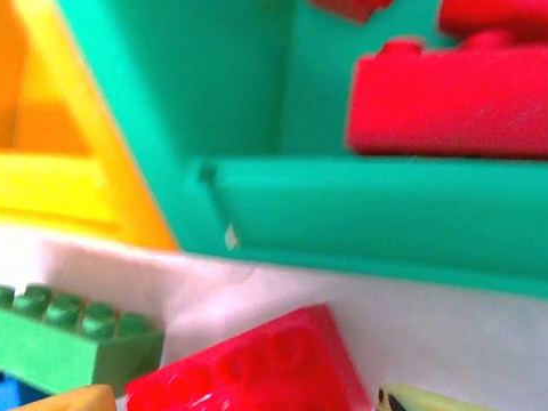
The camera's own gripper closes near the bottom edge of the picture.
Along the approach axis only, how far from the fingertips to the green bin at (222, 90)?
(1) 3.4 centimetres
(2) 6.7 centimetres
1
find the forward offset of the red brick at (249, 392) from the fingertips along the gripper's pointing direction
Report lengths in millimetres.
18 millimetres
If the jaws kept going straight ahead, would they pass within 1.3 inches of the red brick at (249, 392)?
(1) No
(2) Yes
2
